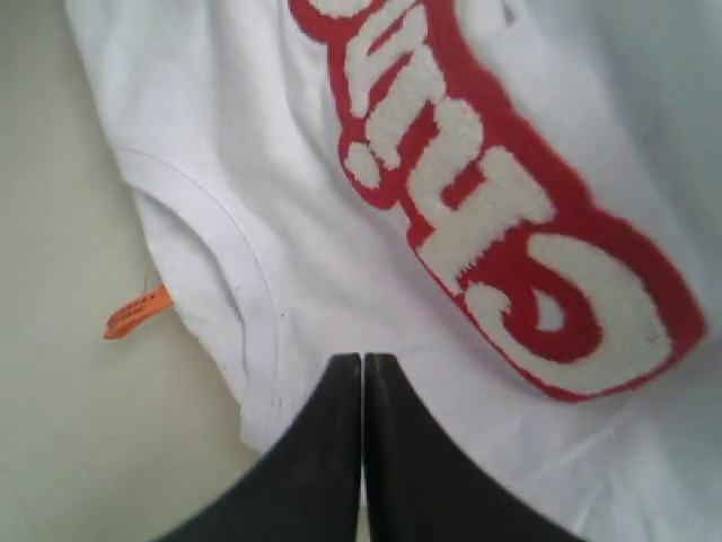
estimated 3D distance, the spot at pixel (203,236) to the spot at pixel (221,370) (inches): 2.8
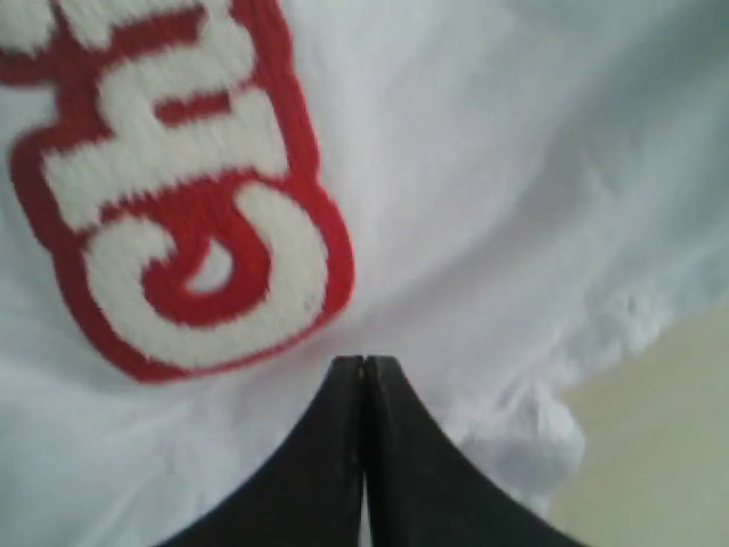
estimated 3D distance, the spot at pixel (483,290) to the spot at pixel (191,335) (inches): 4.6
